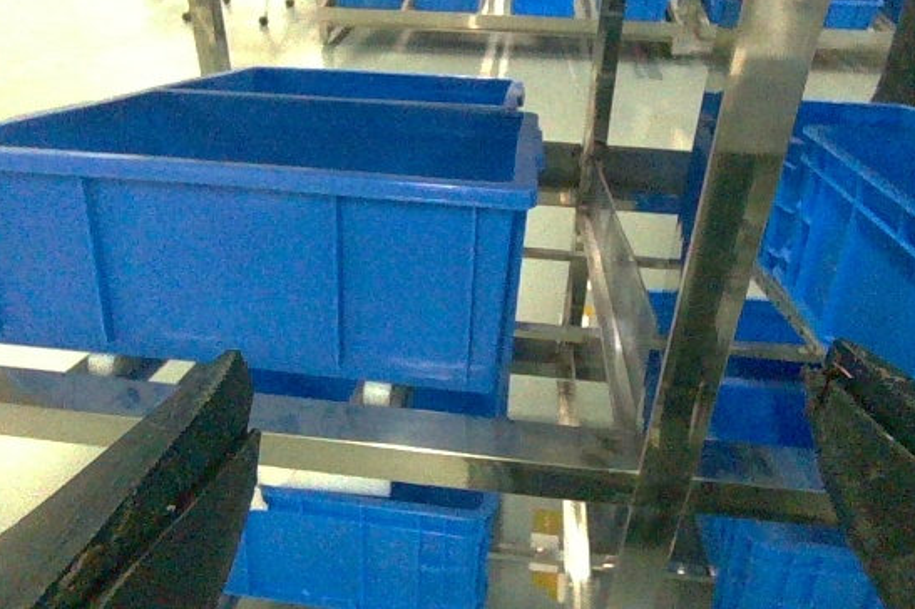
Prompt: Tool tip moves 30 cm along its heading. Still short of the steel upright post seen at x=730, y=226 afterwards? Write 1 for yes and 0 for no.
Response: 0

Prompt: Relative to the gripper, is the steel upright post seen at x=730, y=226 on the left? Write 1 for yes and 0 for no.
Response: 0

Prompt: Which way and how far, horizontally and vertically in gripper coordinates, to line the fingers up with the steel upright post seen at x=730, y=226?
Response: right by 12.7 cm and down by 11.4 cm

